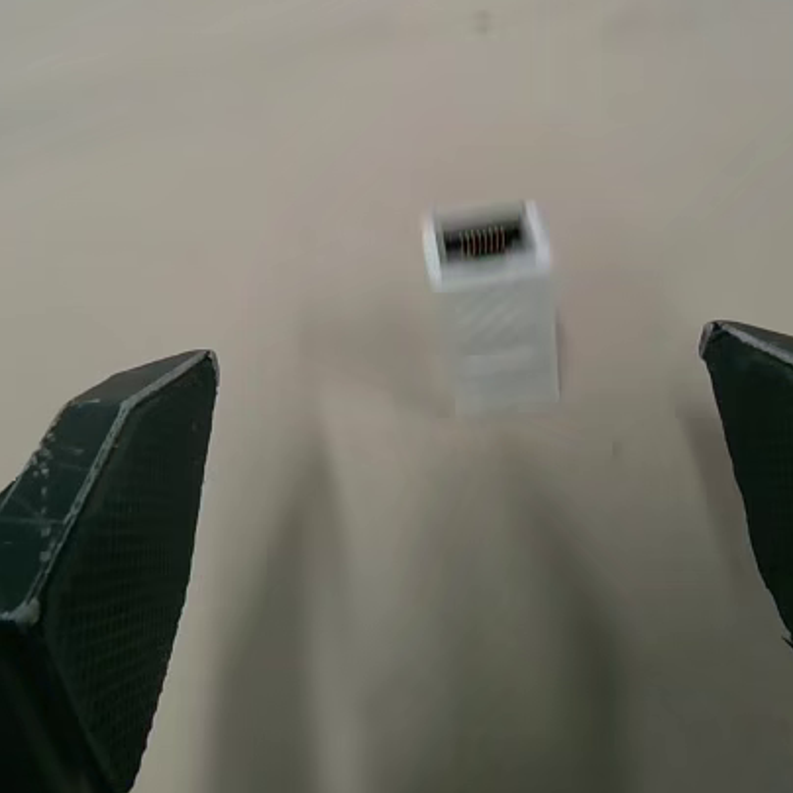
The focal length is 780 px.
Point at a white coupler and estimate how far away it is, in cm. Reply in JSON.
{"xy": [491, 301], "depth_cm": 12.0}
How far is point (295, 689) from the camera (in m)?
0.107
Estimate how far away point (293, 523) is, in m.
0.126
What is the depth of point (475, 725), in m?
0.100
